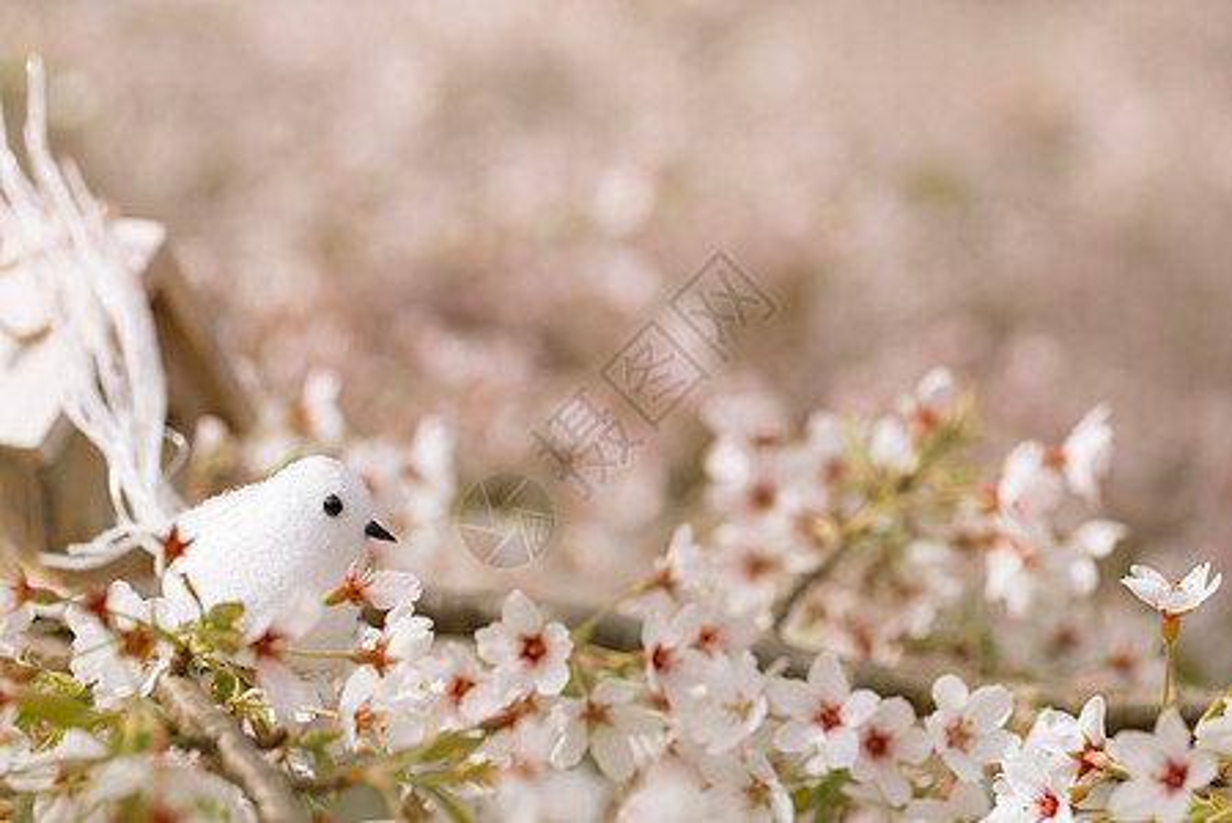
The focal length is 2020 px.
In terms of distance to the camera, between the brown branch at pixel <799, 662> and the blossom stem at pixel <1167, 651> the larger belongs to the brown branch.
The distance between the lens and the white bird figurine is 0.661 m.
Measured in 3D, the distance from the brown branch at pixel <799, 662> to the cluster of blossoms at pixel <904, 528> is 0.118 m.
The estimated depth of pixel <12, 437> from the camera is 0.771 m.
The direct distance between the green leaf at pixel <58, 711> and the blossom stem at pixel <1167, 651> works out to 0.333 m.
The green leaf at pixel <58, 711> lies at roughly 0.579 m from the camera.
Seen from the camera, the cluster of blossoms at pixel <904, 528> lies at a depth of 0.861 m.
